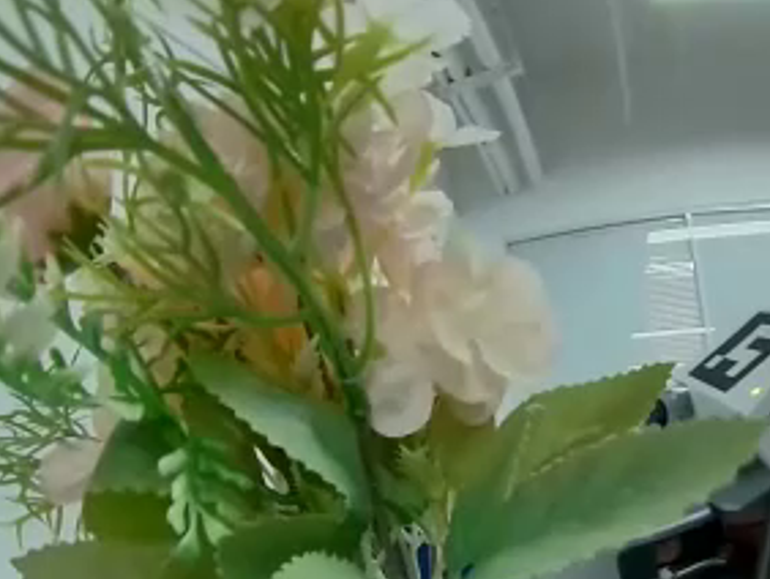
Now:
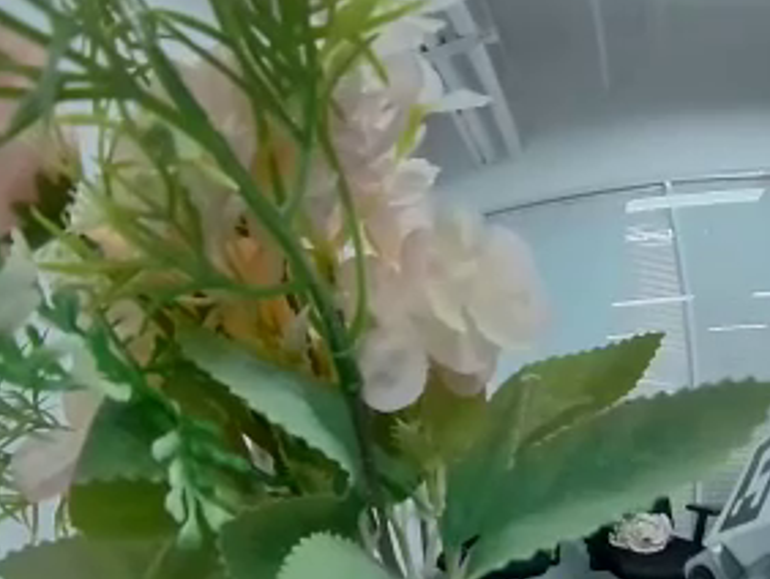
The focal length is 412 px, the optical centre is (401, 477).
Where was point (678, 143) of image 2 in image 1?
[698, 175]
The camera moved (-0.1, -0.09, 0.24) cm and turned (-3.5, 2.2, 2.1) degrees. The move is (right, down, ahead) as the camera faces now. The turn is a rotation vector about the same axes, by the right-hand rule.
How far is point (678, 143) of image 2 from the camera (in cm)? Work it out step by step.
Same point in image 1: (698, 175)
Lens distortion: too large to triangulate
Depth ≈ 161.2 cm
